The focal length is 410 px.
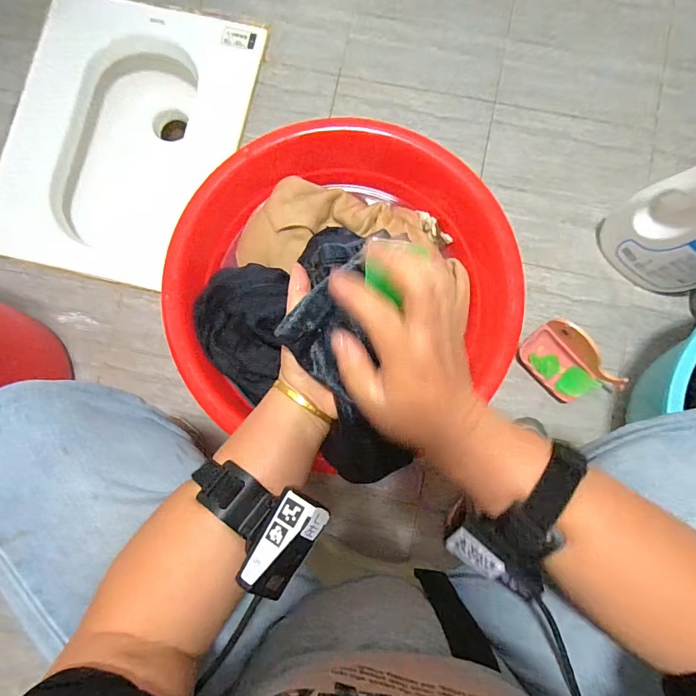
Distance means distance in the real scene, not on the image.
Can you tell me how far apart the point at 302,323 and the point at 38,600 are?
0.263m

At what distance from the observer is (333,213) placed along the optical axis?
634 mm

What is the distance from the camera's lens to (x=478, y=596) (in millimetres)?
350

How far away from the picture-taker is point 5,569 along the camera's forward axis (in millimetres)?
246

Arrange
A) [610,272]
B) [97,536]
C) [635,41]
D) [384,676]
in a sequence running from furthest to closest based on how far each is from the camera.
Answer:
[635,41]
[610,272]
[97,536]
[384,676]

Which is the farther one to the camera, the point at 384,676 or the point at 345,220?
the point at 345,220

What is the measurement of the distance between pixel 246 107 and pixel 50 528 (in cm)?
80.0

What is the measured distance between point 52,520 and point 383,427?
0.227 metres

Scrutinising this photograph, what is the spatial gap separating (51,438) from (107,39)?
847mm

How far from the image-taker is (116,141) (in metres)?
0.850

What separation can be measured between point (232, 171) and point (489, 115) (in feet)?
1.628

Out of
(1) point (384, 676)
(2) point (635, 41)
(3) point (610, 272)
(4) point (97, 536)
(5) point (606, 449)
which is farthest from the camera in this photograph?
(2) point (635, 41)

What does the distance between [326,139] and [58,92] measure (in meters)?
0.553

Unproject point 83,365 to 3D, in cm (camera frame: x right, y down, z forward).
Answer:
(-45.9, 3.1, 67.9)

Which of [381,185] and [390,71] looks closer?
[381,185]

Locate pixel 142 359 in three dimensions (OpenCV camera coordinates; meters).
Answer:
(-0.360, 0.021, 0.691)

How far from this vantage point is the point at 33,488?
247 millimetres

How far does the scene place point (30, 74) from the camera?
0.766m

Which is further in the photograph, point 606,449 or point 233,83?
point 233,83

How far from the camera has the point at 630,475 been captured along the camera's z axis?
1.061 feet

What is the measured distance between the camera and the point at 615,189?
0.761m

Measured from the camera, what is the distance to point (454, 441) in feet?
0.878

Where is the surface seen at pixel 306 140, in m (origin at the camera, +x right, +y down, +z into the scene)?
(-0.061, -0.286, 0.591)
